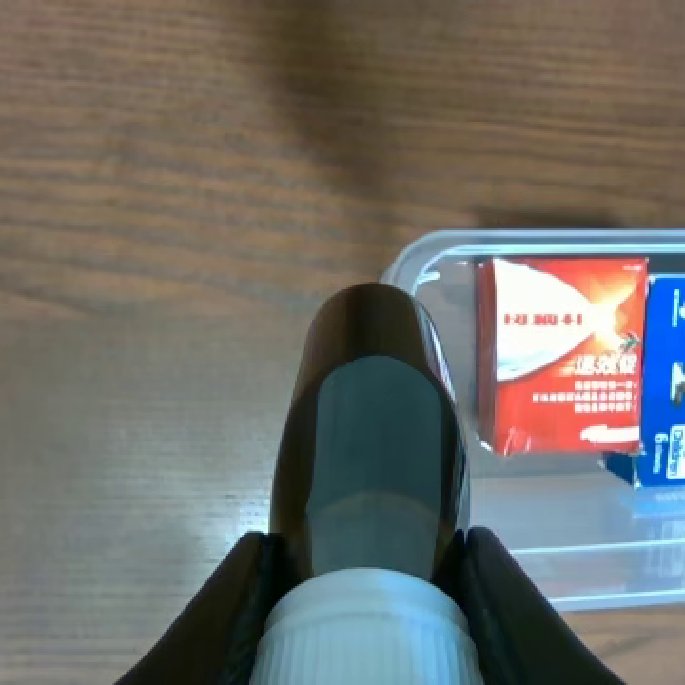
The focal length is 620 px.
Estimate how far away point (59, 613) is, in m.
0.29
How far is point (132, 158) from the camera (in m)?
0.27
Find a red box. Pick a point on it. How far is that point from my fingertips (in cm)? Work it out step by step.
Where the fingertips would meet: pixel (344, 562), depth ≈ 9.5 cm
Red box: pixel (560, 305), depth ≈ 25.9 cm
Forward = object depth - fingertip depth = 25.9 - 9.5 = 16.4 cm
Right of the fingertips ≈ 8.9 cm
Down from the fingertips ≈ -5.0 cm
Straight-line distance = √(forward² + right² + down²) = √(16.4² + 8.9² + (-5.0)²) = 19.3 cm
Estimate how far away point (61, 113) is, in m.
0.26
